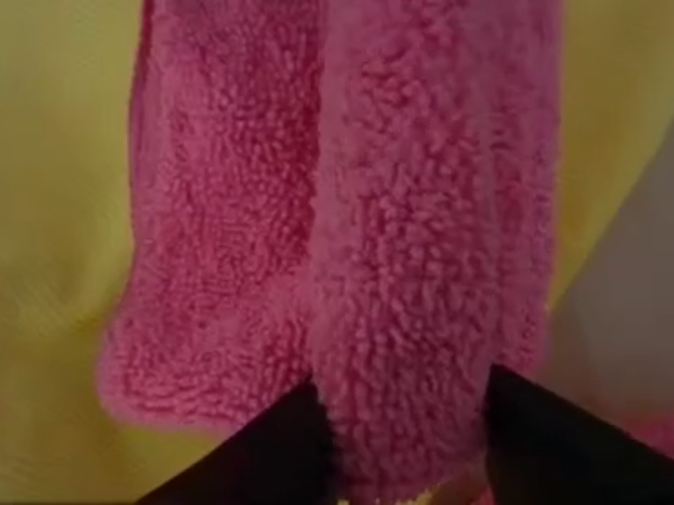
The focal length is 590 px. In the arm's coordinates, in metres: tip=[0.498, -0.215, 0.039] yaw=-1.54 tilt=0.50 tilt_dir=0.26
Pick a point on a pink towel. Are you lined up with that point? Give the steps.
Pink towel: at (420, 233)
Where the gripper would land: (420, 395)
Error right in the picture: about 0.002 m
Error up in the picture: about 0.025 m
Picture right, in the arm's axes = (cos(yaw), sin(yaw)) = (cos(-1.54), sin(-1.54)) = (0.031, -1.000)
Picture up, in the arm's axes = (-sin(yaw), cos(yaw)) = (1.000, 0.031)
Move = error right * picture right + error up * picture up = 0.002 * (0.031, -1.000) + 0.025 * (1.000, 0.031) = (0.025, -0.001) m
Goal = tip + move = (0.498, -0.215) + (0.025, -0.001) = (0.523, -0.216) m
Length of the move = sqrt(0.025^2 + (-0.001)^2) = 0.025 m
Lined up (within 0.02 m)? 0.025 >= 0.02, so no
